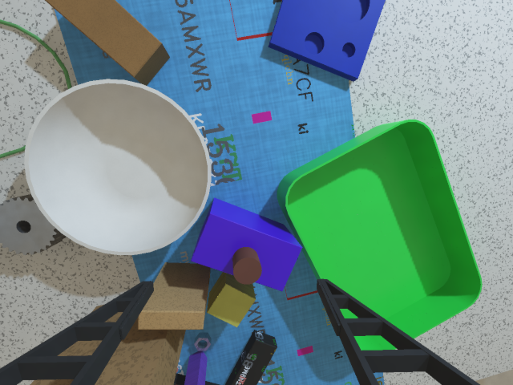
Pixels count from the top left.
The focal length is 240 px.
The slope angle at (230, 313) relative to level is 0 deg.
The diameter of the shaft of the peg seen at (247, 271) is 2 cm.
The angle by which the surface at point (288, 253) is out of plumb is 90 deg.
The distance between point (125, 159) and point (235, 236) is 13 cm.
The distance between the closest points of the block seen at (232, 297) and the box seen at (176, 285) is 1 cm.
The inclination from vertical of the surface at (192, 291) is 0 deg.
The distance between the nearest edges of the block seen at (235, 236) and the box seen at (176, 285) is 3 cm.
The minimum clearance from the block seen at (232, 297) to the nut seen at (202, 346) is 4 cm.
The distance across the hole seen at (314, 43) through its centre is 2 cm.
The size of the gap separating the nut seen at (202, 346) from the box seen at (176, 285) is 7 cm.
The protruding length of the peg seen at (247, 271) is 2 cm.
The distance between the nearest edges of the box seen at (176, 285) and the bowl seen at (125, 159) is 3 cm.
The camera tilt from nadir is 12 deg.
